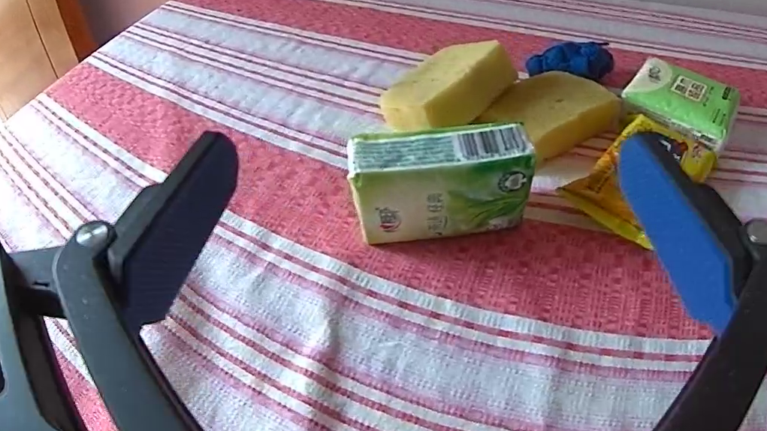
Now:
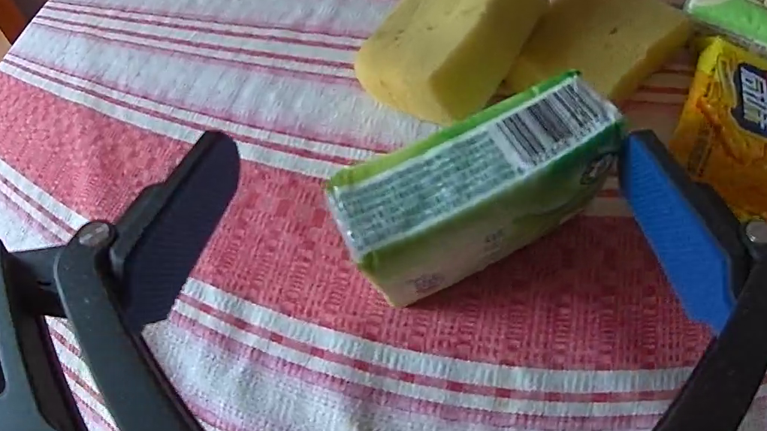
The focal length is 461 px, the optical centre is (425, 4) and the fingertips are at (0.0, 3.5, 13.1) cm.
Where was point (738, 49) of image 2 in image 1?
[657, 125]
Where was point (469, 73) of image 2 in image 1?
[450, 107]
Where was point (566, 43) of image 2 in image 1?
[525, 103]
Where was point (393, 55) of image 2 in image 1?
[405, 93]
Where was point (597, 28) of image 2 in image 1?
[548, 97]
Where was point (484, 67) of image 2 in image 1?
[462, 107]
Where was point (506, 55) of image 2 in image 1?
[479, 103]
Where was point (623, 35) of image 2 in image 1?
[565, 103]
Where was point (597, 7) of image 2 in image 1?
[554, 85]
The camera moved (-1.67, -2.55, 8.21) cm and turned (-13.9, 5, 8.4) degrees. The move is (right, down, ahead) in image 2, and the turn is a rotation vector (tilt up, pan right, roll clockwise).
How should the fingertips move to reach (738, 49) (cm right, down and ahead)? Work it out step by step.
Same point in image 1: (657, 125)
Lens distortion: too large to triangulate
Depth ~ 14.6 cm
Right of the camera ~ 12.0 cm
Down from the camera ~ 1.7 cm
Offset = (right, down, depth) - fingertips = (12.0, 1.7, 14.6) - (0.0, 3.5, 13.1) = (12.0, -1.8, 1.5) cm
Between the fingers? no
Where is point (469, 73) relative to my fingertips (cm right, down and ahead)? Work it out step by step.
Same point in image 1: (450, 107)
Lens distortion: small
Corrected for the turn = (450, 107) rotated by (13.9, -5, -8.4) degrees = (416, -8)
Parallax in y = -8 - 73 = -81 px
Pixels from centre = -8 - 4 = -12 px
Depth = (focal length * move down - pixels from centre * move ahead) / parallax = (461 * (-2.55) - (-12) * 8.21) / (-81) = (-1175.55 - (-98.52)) / (-81) = -1077.03 / (-81) = 13.3 cm
Right of the camera = (x - centre x) * depth / focal length = (469 - 425) * 13.3 / 461 = 1.3 cm
Down from the camera = (y - centre y) * depth / focal length = (73 - 4) * 13.3 / 461 = 2.0 cm
Offset = (right, down, depth) - fingertips = (1.3, 2.0, 13.3) - (0.0, 3.5, 13.1) = (1.3, -1.5, 0.2) cm
Between the fingers? maybe
